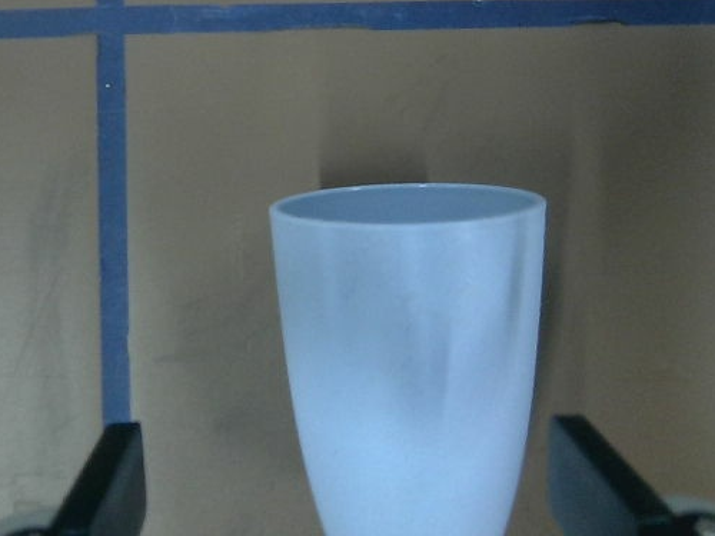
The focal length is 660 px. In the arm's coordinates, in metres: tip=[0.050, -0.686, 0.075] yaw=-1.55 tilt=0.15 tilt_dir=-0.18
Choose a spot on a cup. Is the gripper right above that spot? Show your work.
Cup: pixel (408, 282)
Where the gripper would land: (335, 414)
Offset right in the picture ≈ 0.018 m
Offset up in the picture ≈ 0.037 m
Picture right, in the arm's axes = (cos(yaw), sin(yaw)) = (cos(-1.55), sin(-1.55)) = (0.021, -1.000)
Picture up, in the arm's axes = (-sin(yaw), cos(yaw)) = (1.000, 0.021)
Move = offset right × picture right + offset up × picture up = 0.018 × (0.021, -1.000) + 0.037 × (1.000, 0.021) = (0.037, -0.017) m
Target = tip + move = (0.050, -0.686) + (0.037, -0.017) = (0.087, -0.703) m
Length of the move = √(0.037² + (-0.017)²) = 0.041 m
Lined up (within 0.02 m)? 0.041 ≥ 0.02, so no
